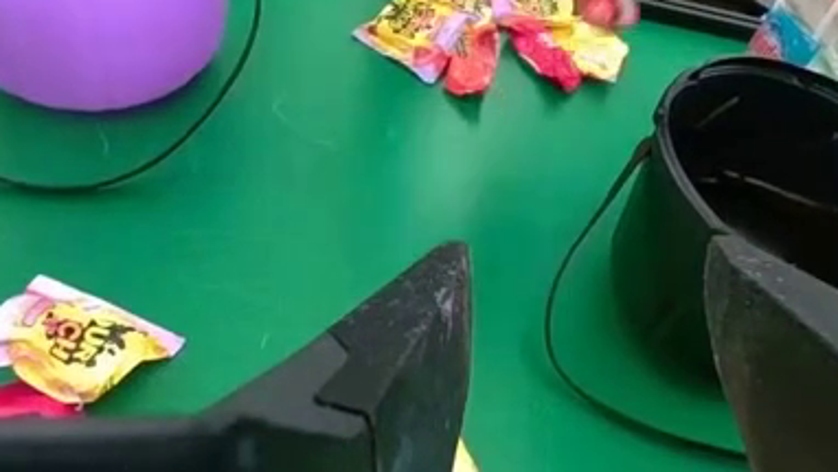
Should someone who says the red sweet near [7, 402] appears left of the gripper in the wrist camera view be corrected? No.
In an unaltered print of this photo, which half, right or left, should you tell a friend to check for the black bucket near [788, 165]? Right.
